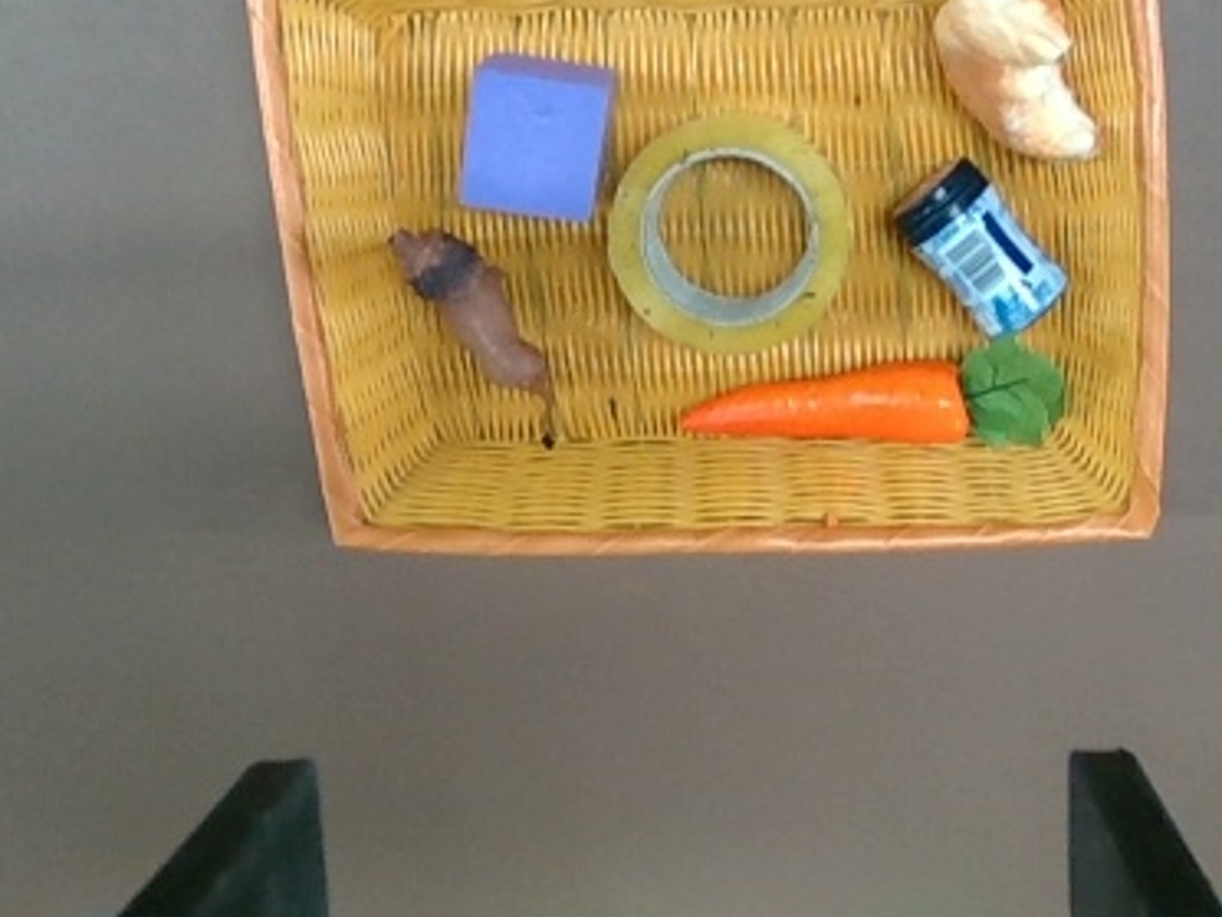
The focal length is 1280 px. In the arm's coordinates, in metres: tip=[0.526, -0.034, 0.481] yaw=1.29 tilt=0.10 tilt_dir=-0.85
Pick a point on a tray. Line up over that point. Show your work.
Tray: at (707, 524)
Going straight down, the gripper lands at: (801, 241)
Offset right in the picture ≈ -0.044 m
Offset up in the picture ≈ -0.127 m
Picture right, in the arm's axes = (cos(yaw), sin(yaw)) = (cos(1.29), sin(1.29)) = (0.277, 0.961)
Picture up, in the arm's axes = (-sin(yaw), cos(yaw)) = (-0.961, 0.277)
Move = offset right × picture right + offset up × picture up = -0.044 × (0.277, 0.961) + (-0.127) × (-0.961, 0.277) = (0.110, -0.077) m
Target = tip + move = (0.526, -0.034) + (0.110, -0.077) = (0.636, -0.111) m
Length of the move = √(0.110² + (-0.077)²) = 0.134 m
Lined up to begin with (within 0.02 m)? 0.134 ≥ 0.02, so no
